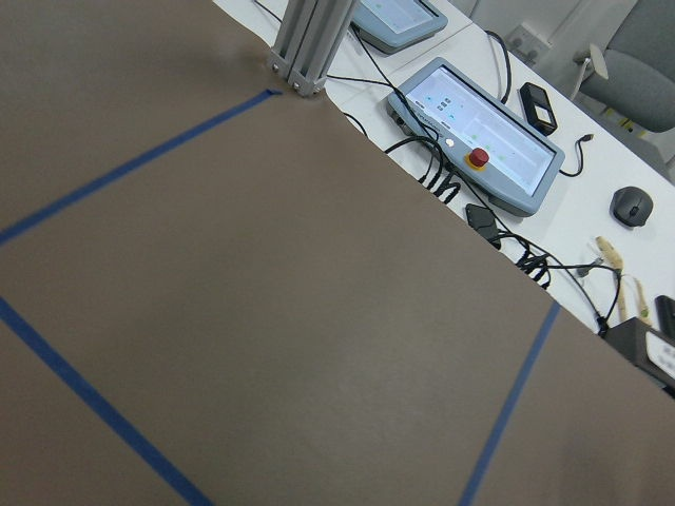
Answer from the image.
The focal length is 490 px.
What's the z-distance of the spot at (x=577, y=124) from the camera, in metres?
1.038
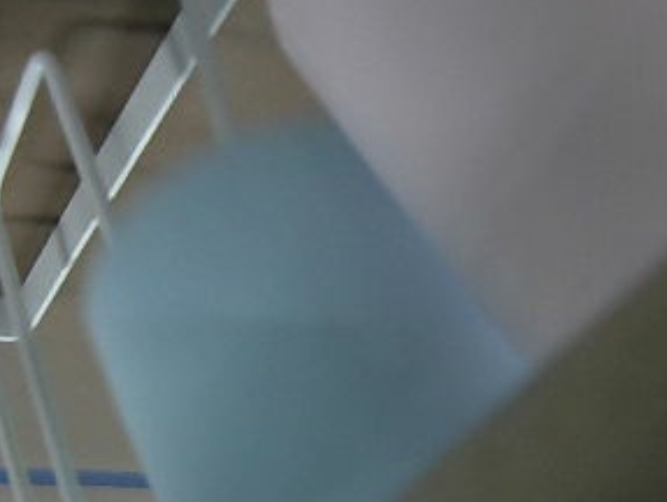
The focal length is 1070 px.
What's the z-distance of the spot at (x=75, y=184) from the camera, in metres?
0.270
